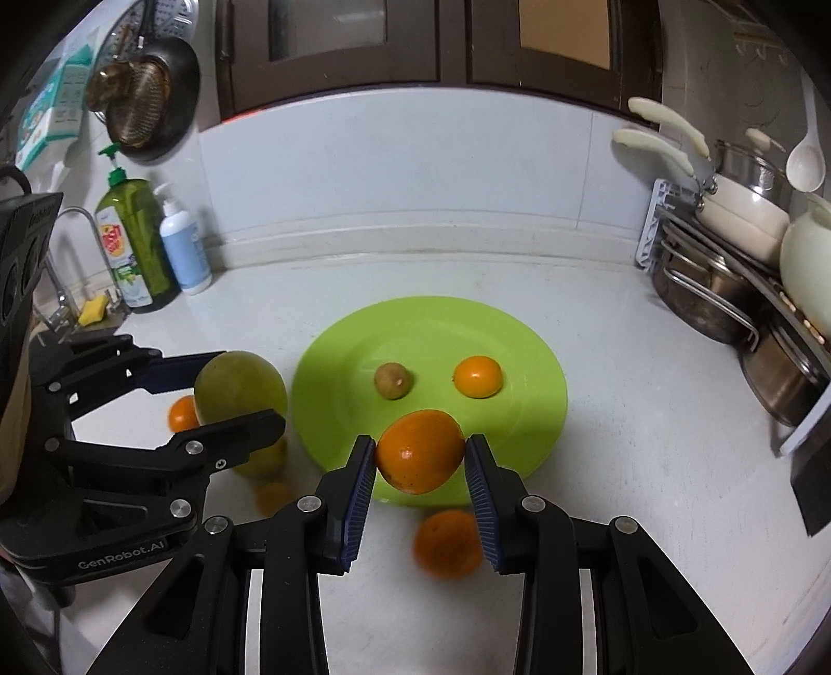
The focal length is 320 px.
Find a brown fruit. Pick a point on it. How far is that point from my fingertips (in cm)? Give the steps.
Where the fingertips would meet: at (423, 445), depth ~ 12.9 cm
Brown fruit: at (393, 380), depth ~ 23.8 cm
Ahead = object depth - fingertip depth = 23.8 - 12.9 = 10.9 cm
Right of the fingertips ~ -2.1 cm
Down from the fingertips ~ -1.9 cm
Distance = sqrt(ahead**2 + right**2 + down**2) = sqrt(10.9**2 + (-2.1)**2 + (-1.9)**2) = 11.3 cm
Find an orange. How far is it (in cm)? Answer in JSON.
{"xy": [419, 450], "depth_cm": 10.9}
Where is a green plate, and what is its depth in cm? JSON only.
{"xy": [425, 334], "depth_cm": 30.8}
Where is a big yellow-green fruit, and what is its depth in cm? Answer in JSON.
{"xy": [238, 383], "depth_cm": 13.0}
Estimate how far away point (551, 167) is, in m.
0.375
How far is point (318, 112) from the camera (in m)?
0.324
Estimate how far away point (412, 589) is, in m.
0.150
